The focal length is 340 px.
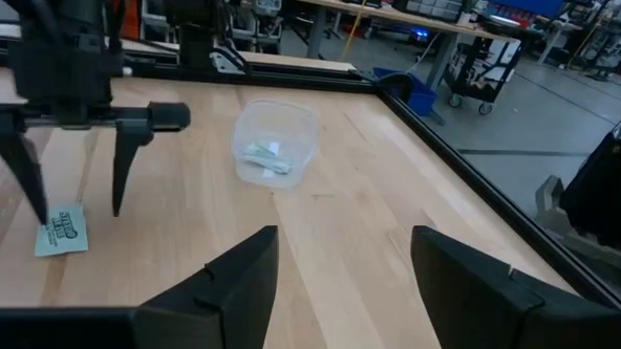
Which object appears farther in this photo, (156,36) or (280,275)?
(156,36)

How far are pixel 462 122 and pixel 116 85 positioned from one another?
2.97 metres

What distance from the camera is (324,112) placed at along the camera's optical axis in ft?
1.96

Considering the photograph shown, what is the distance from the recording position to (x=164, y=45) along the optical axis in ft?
2.15

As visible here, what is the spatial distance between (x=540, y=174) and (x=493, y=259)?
2.93 m

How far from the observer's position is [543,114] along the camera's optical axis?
3656 mm

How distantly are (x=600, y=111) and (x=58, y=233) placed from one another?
5454mm

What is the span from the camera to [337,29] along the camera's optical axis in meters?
4.19

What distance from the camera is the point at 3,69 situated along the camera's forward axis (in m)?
0.48

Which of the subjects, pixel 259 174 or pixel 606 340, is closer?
pixel 606 340

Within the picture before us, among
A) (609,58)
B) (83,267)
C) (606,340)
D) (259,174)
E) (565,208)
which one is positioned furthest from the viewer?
(609,58)

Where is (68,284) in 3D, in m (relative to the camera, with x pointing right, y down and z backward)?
(-0.183, 0.084, -0.253)

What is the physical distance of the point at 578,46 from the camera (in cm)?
456.5

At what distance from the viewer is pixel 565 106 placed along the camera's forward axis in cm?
408.7

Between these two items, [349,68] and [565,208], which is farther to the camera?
[565,208]

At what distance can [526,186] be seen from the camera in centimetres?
230.2

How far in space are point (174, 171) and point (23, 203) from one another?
0.14 meters

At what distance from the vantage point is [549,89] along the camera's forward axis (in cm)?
452.5

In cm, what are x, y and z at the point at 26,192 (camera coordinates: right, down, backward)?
(-22.0, 1.4, -26.0)

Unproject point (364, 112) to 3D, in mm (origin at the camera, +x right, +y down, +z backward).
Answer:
(102, -117, -643)

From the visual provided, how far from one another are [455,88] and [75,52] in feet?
11.39

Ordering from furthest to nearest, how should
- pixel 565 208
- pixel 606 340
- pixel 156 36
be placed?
pixel 156 36, pixel 565 208, pixel 606 340

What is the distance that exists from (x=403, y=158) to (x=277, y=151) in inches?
8.04
